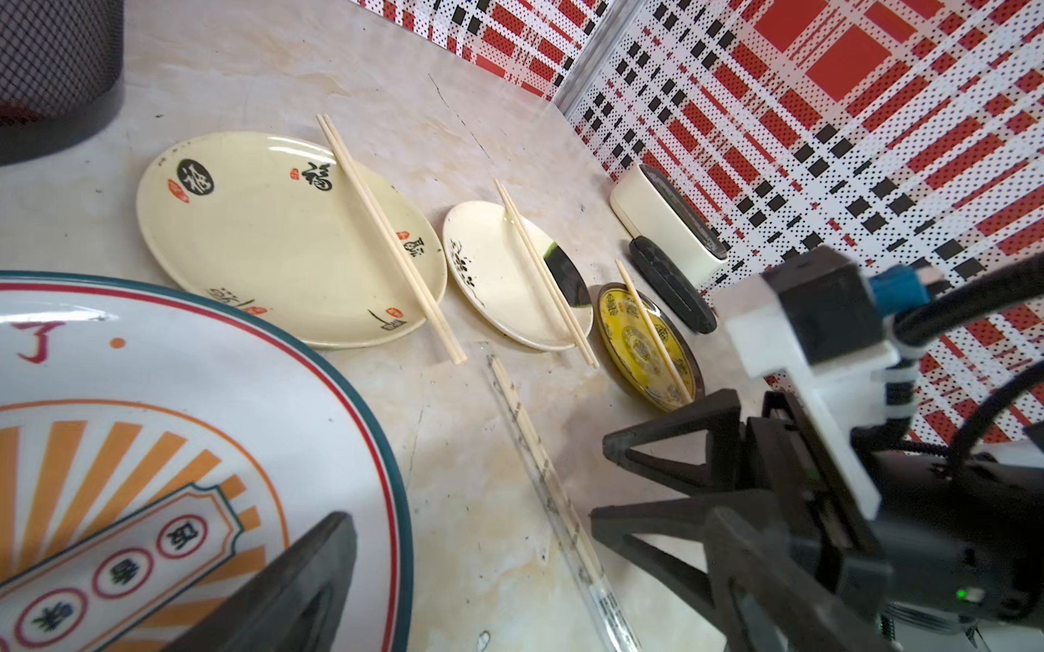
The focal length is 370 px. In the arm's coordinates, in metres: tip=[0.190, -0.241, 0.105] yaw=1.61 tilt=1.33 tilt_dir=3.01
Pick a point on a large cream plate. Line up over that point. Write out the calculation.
Large cream plate: at (186, 436)
Where the gripper would land: (413, 594)
Gap right in the picture ≈ -0.094 m
Gap up in the picture ≈ 0.038 m
Picture right, in the arm's axes = (cos(yaw), sin(yaw)) = (cos(1.61), sin(1.61)) = (-0.039, 0.999)
Picture up, in the arm's axes = (-sin(yaw), cos(yaw)) = (-0.999, -0.039)
Move = gap right * picture right + gap up * picture up = -0.094 * (-0.039, 0.999) + 0.038 * (-0.999, -0.039) = (-0.034, -0.095) m
Target = tip + move = (0.190, -0.241) + (-0.034, -0.095) = (0.156, -0.336) m
Length of the move = sqrt((-0.034)^2 + (-0.095)^2) = 0.101 m
Lined up to begin with (within 0.02 m)? 0.101 >= 0.02, so no
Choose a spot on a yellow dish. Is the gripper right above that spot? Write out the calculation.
Yellow dish: at (621, 327)
Where the gripper would land: (413, 594)
Gap right in the picture ≈ 0.177 m
Gap up in the picture ≈ 0.240 m
Picture right, in the arm's axes = (cos(yaw), sin(yaw)) = (cos(1.61), sin(1.61)) = (-0.039, 0.999)
Picture up, in the arm's axes = (-sin(yaw), cos(yaw)) = (-0.999, -0.039)
Move = gap right * picture right + gap up * picture up = 0.177 * (-0.039, 0.999) + 0.240 * (-0.999, -0.039) = (-0.247, 0.167) m
Target = tip + move = (0.190, -0.241) + (-0.247, 0.167) = (-0.057, -0.074) m
Length of the move = sqrt((-0.247)^2 + 0.167^2) = 0.298 m
Lined up (within 0.02 m)? 0.298 >= 0.02, so no
